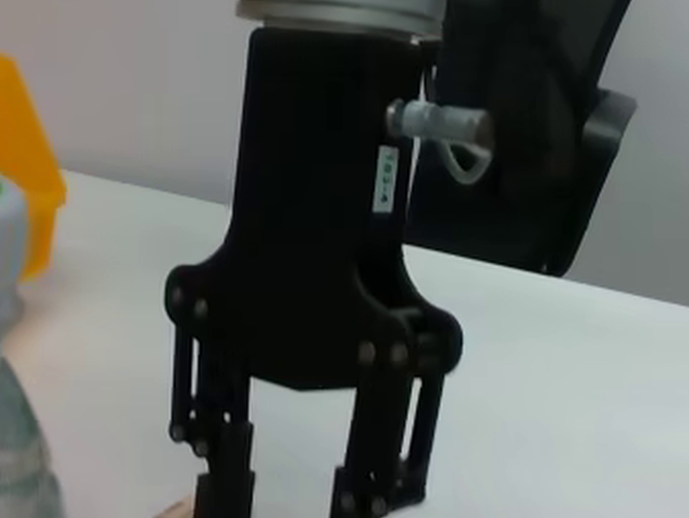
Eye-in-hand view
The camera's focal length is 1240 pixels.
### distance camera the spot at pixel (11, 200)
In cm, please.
about 17.8 cm

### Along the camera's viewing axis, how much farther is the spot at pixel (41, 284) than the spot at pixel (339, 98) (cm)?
about 33.2 cm

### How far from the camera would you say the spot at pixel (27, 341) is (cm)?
about 57.0 cm

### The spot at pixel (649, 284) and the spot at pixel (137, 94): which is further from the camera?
the spot at pixel (649, 284)

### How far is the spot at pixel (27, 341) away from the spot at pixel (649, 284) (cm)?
about 206.4 cm

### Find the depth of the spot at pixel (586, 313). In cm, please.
about 76.4 cm

